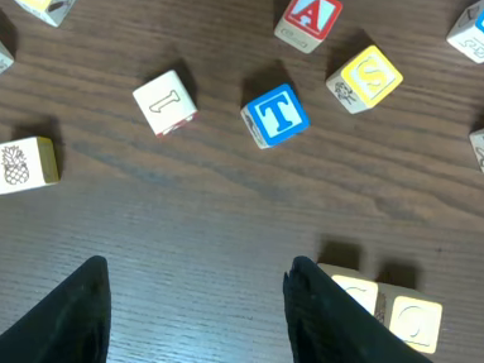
**Question:** How wide must the gripper open to fit around the pale block @ 162,98?
(A) 1 cm
(B) 2 cm
(C) 3 cm
**Answer:** C

**Question:** Camera-to-pale block @ 162,98 range?
(A) 54 cm
(B) 25 cm
(C) 37 cm
(D) 79 cm
**Answer:** B

